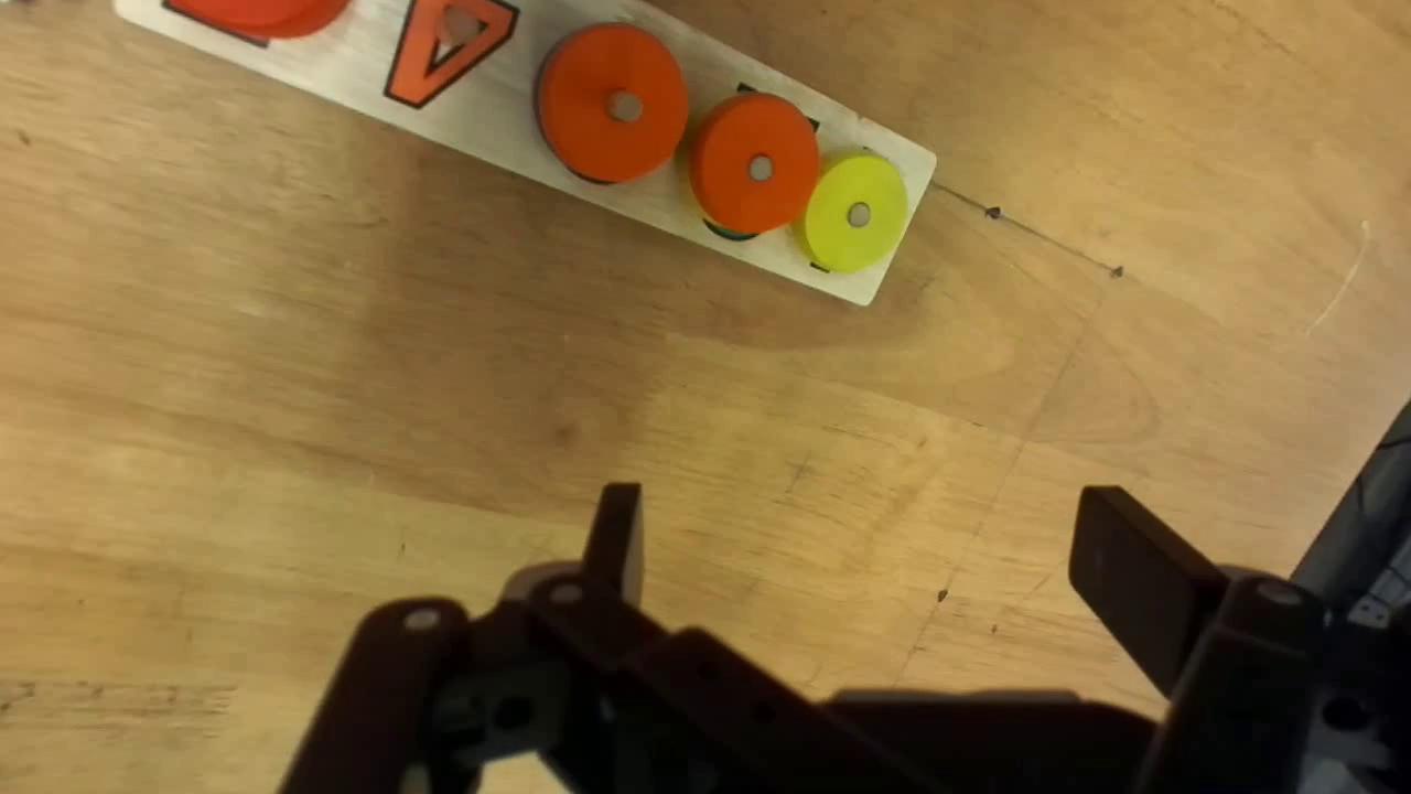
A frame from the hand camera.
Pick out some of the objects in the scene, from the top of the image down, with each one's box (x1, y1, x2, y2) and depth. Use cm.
- wooden peg board: [115, 0, 936, 305], 20.7 cm
- orange disc: [536, 23, 689, 183], 19.4 cm
- orange disc: [689, 93, 821, 235], 21.6 cm
- yellow disc: [794, 151, 908, 273], 24.3 cm

